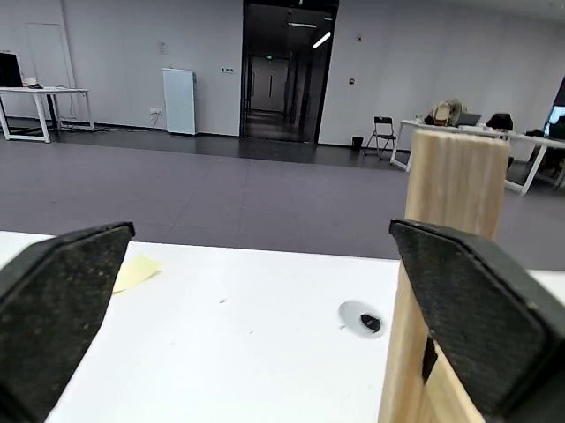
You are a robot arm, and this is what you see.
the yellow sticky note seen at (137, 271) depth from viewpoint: 15 inches
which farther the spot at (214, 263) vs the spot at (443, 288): the spot at (214, 263)
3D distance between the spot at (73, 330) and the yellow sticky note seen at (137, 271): 14 inches
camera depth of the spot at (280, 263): 18 inches
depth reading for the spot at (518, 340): 2 inches
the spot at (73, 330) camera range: 3 inches
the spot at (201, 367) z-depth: 11 inches
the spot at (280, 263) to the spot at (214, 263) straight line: 4 inches
